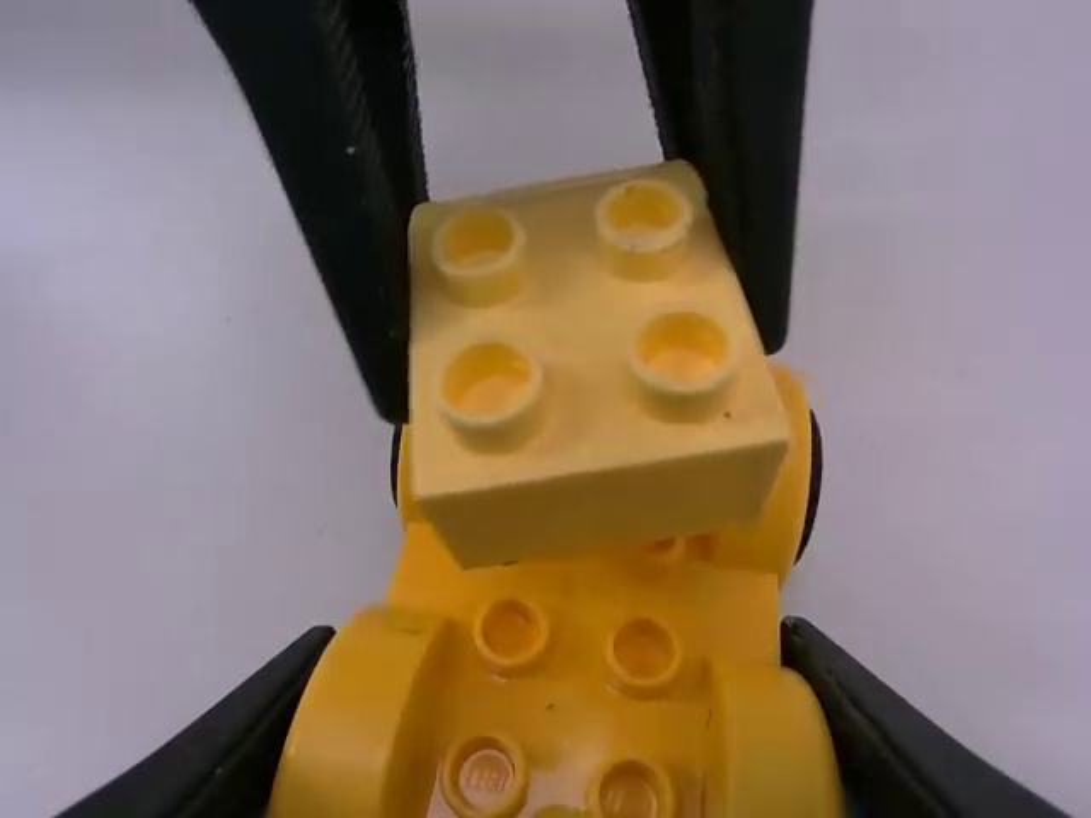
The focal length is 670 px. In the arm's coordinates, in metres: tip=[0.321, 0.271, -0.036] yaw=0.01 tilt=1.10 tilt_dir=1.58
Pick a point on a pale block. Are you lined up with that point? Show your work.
Pale block: at (597, 384)
Where the gripper would land, going straight down: (552, 661)
Error right in the image ≈ 0.004 m
Error up in the image ≈ 0.008 m
Image right, in the arm's axes = (cos(yaw), sin(yaw)) = (cos(0.01), sin(0.01)) = (1.000, 0.010)
Image up, in the arm's axes = (-sin(yaw), cos(yaw)) = (-0.010, 1.000)
Move = error right · image right + error up · image up = 0.004 · (1.000, 0.010) + 0.008 · (-0.010, 1.000) = (0.004, 0.008) m
Target = tip + move = (0.321, 0.271) + (0.004, 0.008) = (0.325, 0.279) m
Length of the move = √(0.004² + 0.008²) = 0.009 m
Lined up (within 0.02 m)? 0.009 < 0.02, so yes
